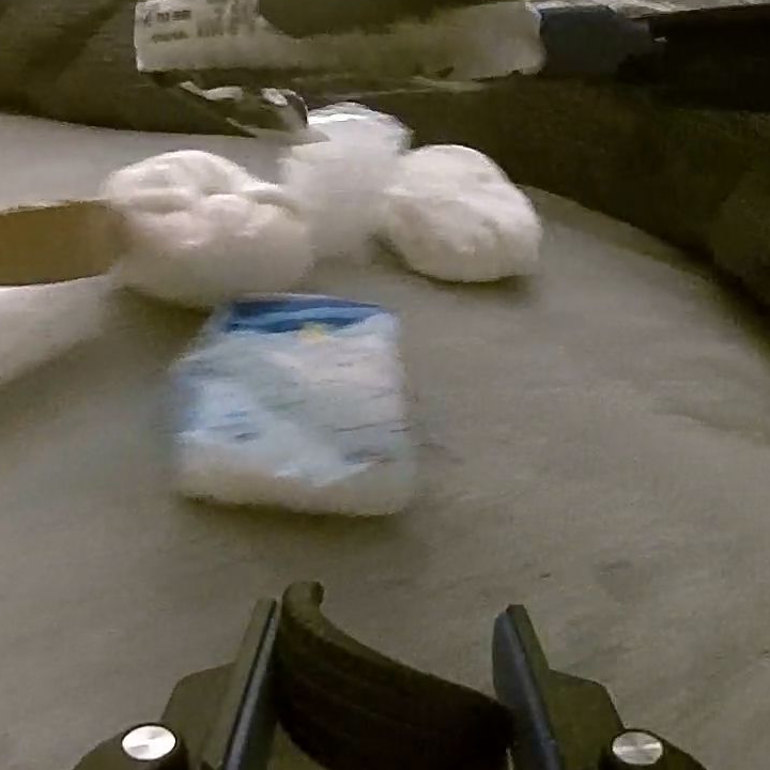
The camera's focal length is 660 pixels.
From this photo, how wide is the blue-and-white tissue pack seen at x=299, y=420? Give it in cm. 5.9 cm
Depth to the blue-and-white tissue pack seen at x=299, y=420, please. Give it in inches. 6.0 in
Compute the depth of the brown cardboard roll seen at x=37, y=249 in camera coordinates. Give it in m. 0.139 m
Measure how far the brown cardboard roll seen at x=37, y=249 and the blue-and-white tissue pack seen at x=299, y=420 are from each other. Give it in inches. 3.1 in
